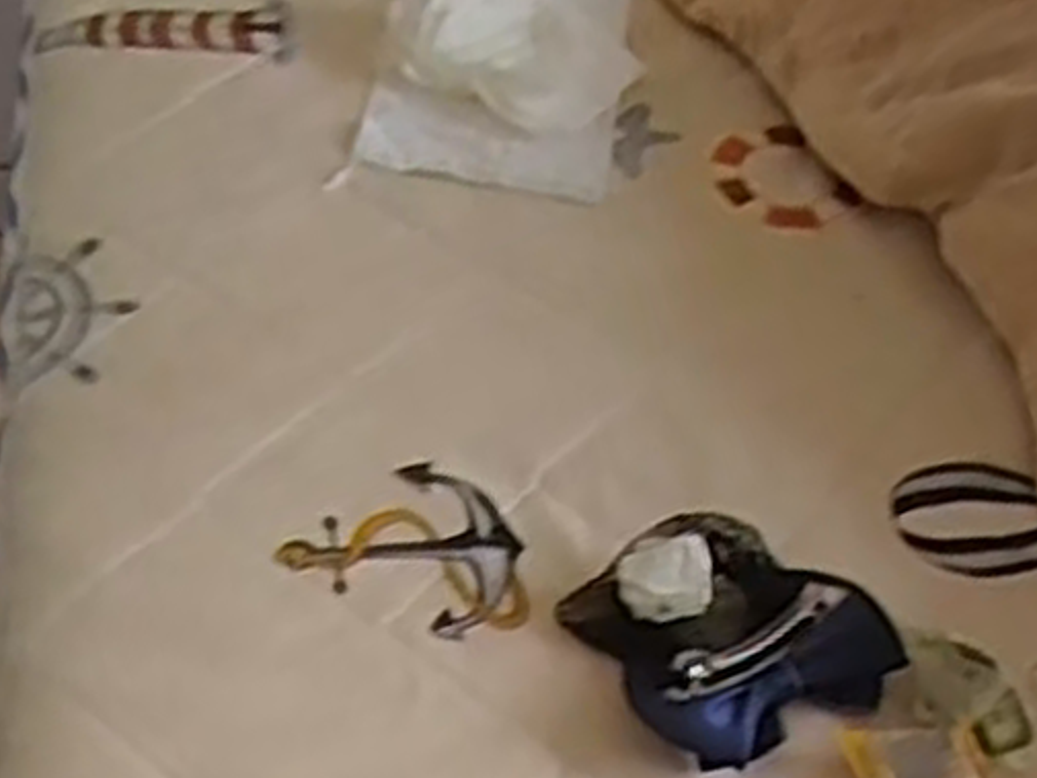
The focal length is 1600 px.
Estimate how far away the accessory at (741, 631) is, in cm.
65.9
